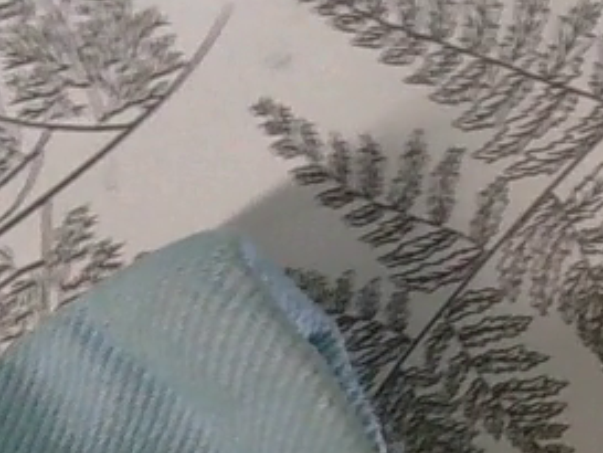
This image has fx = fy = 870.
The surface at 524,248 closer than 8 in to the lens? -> yes
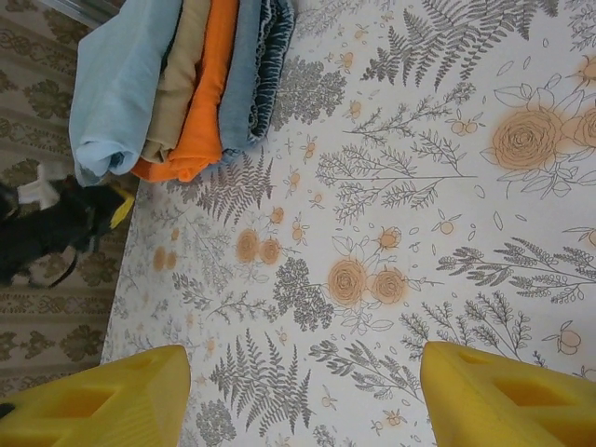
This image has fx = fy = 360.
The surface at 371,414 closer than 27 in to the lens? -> yes
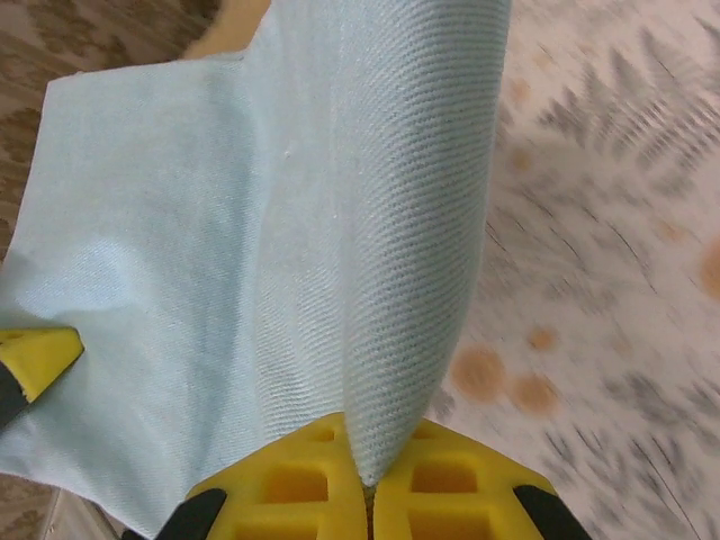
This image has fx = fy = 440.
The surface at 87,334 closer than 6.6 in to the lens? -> no
